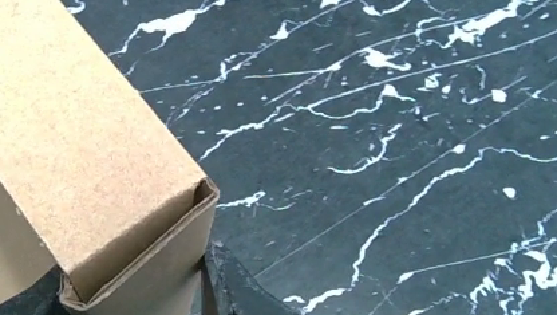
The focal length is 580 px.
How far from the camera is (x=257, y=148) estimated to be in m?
0.255

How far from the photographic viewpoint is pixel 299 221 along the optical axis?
0.791 feet

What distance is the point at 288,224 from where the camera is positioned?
240 mm

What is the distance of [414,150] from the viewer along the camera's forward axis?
0.264 meters

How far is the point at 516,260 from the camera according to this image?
24.5cm

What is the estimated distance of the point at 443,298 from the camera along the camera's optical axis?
0.767 ft

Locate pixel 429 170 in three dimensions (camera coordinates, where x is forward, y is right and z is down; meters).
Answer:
(0.260, 0.062, 0.006)

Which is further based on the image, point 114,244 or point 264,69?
point 264,69

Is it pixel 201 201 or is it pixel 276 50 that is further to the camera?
pixel 276 50

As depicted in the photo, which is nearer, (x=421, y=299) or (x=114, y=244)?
(x=114, y=244)

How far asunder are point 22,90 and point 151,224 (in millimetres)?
34

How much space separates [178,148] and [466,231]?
177 millimetres

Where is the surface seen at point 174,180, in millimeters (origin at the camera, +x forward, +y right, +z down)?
(98, -18, 4)

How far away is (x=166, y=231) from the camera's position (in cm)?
10.3

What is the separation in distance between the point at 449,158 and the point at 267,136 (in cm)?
7.8

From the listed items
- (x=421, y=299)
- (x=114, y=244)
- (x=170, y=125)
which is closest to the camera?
(x=114, y=244)

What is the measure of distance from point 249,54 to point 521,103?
0.124m

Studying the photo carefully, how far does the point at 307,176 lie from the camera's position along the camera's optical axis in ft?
0.825

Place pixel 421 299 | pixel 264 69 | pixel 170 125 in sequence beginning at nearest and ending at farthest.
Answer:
pixel 421 299
pixel 170 125
pixel 264 69

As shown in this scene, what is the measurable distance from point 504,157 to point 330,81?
81 mm

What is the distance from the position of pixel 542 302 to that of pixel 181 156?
18.9 centimetres

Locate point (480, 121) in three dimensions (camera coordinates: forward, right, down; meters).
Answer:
(0.276, 0.087, -0.015)

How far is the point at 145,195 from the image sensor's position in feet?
0.314
